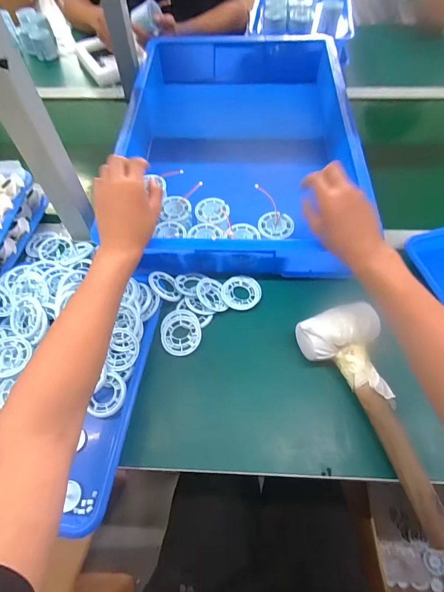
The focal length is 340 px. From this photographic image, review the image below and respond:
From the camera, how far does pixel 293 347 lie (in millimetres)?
471

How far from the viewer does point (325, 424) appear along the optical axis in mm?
433

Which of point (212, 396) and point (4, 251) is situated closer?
point (212, 396)

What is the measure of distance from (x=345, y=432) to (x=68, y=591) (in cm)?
59.5

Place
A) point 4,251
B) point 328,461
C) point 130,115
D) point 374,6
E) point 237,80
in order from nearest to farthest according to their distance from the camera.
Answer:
point 328,461 → point 4,251 → point 130,115 → point 237,80 → point 374,6

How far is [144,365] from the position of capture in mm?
457

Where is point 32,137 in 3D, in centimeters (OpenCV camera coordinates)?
(-23.8, -19.9, 42.6)

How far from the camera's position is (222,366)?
1.553ft

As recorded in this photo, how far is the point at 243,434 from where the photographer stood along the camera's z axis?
44.1cm

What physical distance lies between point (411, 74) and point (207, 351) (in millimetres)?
1149

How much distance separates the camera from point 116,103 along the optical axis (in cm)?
79.8

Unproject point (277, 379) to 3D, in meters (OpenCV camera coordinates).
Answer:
(0.075, 0.113, 0.458)

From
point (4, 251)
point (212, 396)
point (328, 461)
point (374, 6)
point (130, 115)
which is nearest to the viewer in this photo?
point (328, 461)

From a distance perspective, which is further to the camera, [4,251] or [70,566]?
[70,566]

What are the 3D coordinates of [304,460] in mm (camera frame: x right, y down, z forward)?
(102, 202, 419)

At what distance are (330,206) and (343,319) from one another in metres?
0.148

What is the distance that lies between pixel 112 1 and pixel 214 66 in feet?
0.818

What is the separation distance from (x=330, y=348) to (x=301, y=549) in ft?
1.070

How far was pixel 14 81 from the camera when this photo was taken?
1.227ft

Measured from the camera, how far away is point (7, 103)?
38.6 centimetres

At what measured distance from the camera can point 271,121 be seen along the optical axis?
786mm

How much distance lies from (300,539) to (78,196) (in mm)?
633

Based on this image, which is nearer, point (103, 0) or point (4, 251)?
point (4, 251)
